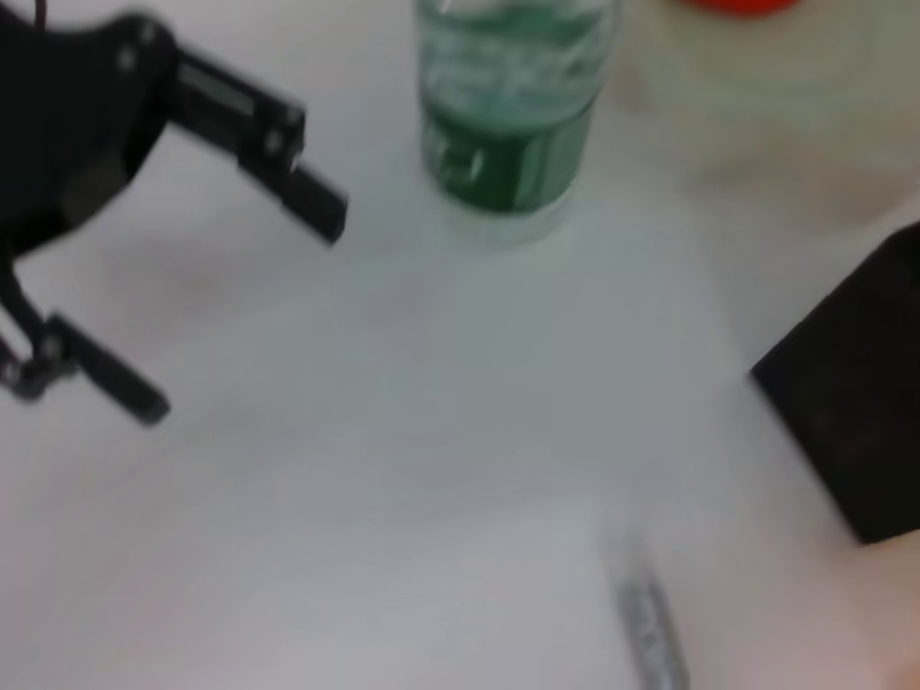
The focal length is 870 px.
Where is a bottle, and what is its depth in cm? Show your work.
Pixel: (516, 115)
Edges: (421, 107), (592, 107)
Apparent span = 592 - 421 = 171 px
True span ≈ 5.3 cm
Distance = focal length · true span / apparent span = 870 · 5.3 / 171 = 27.0 cm
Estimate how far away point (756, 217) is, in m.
0.35
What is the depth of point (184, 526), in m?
0.30
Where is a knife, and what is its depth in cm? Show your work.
Pixel: (651, 634)
Edges: (621, 620), (667, 604)
Apparent span = √((667 - 621)² + (620 - 604)²) = 49 px
True span ≈ 1.6 cm
Distance = focal length · true span / apparent span = 870 · 1.6 / 49 = 28.4 cm
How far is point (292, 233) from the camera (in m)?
0.34
